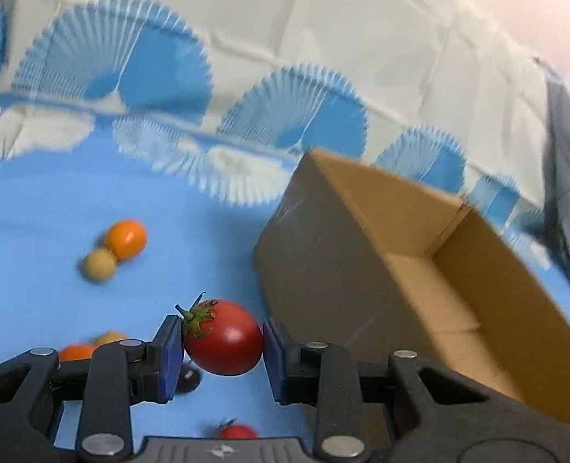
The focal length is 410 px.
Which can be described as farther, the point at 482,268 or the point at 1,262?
the point at 482,268

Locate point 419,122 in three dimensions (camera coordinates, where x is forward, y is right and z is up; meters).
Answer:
(0.753, 0.268, 0.210)

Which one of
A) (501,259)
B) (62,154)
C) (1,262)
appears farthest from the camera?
(501,259)

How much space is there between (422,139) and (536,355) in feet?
1.61

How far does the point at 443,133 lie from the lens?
78.9 cm

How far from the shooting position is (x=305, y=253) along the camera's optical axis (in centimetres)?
36.0

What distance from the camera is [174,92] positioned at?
53.4 centimetres

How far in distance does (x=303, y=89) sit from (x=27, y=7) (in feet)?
1.39

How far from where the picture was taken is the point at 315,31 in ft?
1.91

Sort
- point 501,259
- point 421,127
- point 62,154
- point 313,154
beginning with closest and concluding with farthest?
point 313,154 → point 62,154 → point 501,259 → point 421,127

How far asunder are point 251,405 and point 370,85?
0.57m

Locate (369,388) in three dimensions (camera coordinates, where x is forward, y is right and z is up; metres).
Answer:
(0.098, 0.023, -0.040)

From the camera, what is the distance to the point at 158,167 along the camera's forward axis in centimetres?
48.6

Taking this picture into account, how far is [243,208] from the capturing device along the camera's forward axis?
1.667ft

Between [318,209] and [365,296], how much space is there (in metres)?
0.10

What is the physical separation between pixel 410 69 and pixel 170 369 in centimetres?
72.5

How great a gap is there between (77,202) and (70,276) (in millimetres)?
99

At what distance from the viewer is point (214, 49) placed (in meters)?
0.53

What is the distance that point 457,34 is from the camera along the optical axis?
699mm

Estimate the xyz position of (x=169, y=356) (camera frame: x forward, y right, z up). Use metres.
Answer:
(0.111, -0.033, -0.036)

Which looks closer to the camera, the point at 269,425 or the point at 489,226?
the point at 269,425

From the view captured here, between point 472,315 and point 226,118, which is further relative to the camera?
point 226,118

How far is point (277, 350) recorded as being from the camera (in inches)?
4.68
